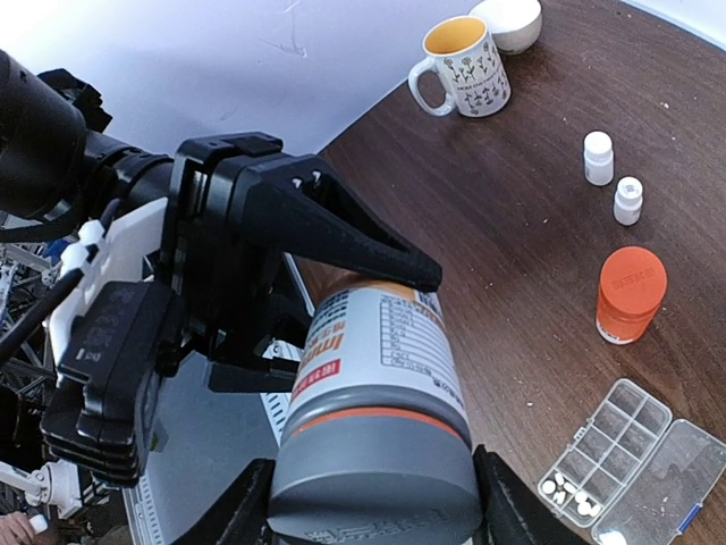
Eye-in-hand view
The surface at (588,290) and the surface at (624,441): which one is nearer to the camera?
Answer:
the surface at (624,441)
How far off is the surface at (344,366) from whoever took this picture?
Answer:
3.7in
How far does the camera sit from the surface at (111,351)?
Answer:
2.9in
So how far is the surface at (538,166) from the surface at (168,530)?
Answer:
30.7in
